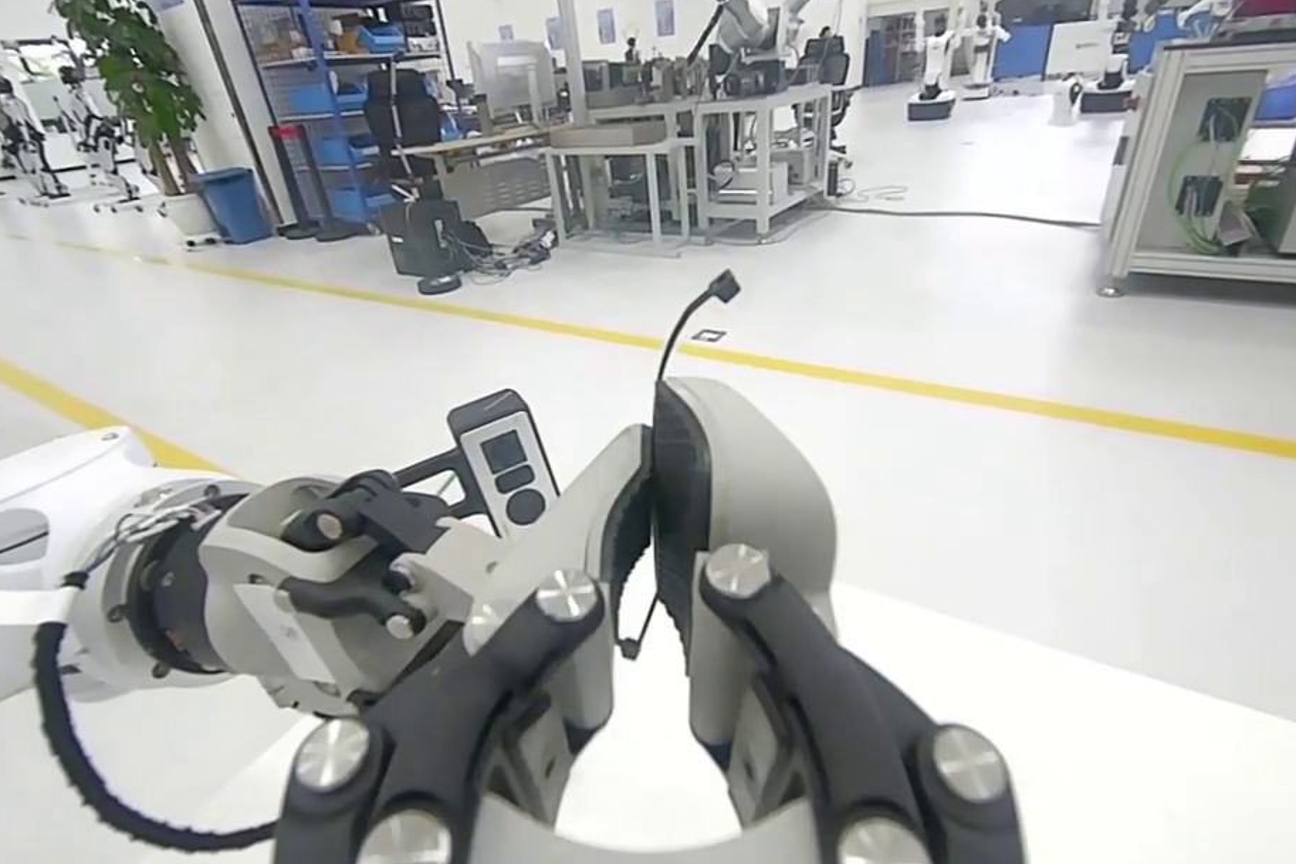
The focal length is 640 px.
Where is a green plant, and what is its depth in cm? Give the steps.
Location: (101, 7)
Edge pixels: (106, 91), (174, 50)
Apparent size = √((174 - 106)² + (91 - 50)²) = 79 px
Physical size ≈ 53.4 cm
Distance from the camera = focal length · physical size / apparent size = 640 · 53.4 / 79 = 432.6 cm
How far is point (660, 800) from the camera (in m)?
0.39
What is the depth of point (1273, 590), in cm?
130.7
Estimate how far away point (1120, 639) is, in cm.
125.0
